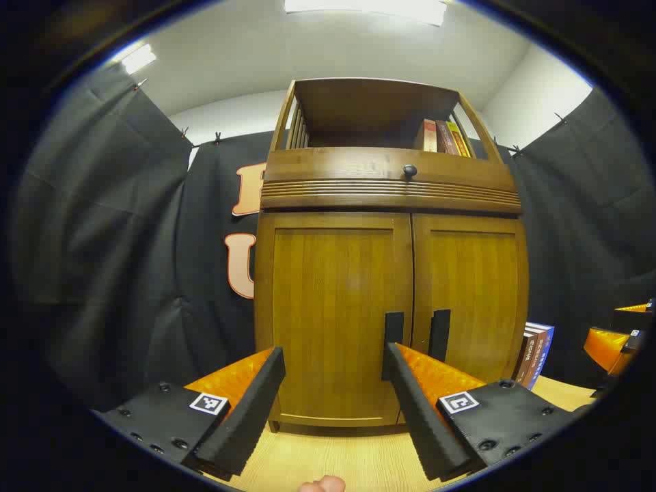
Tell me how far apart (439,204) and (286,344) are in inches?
16.04

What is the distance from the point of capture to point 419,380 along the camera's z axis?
0.288ft

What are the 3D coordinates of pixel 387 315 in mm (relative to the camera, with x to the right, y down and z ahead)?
(90, 118, 306)

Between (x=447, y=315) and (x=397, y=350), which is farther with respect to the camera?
(x=447, y=315)

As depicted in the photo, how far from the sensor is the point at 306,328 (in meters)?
0.348

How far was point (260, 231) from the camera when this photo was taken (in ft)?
1.271

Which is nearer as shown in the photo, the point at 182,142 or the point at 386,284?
the point at 386,284

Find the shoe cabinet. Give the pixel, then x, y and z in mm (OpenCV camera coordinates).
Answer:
(389, 314), at (93, 117, 305)

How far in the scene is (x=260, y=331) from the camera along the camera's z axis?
1.138ft

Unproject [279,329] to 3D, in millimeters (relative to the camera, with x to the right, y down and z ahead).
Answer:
(-84, 165, 349)

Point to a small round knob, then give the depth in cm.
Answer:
(410, 170), 37.6 cm

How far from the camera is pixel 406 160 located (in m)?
0.403

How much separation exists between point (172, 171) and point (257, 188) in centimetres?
49.1

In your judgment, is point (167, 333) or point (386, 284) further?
point (167, 333)

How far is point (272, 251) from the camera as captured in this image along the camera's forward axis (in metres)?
0.377

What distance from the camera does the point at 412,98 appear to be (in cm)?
57.9

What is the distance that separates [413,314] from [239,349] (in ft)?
3.003

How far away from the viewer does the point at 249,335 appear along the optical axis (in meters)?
0.895

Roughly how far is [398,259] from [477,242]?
0.588ft
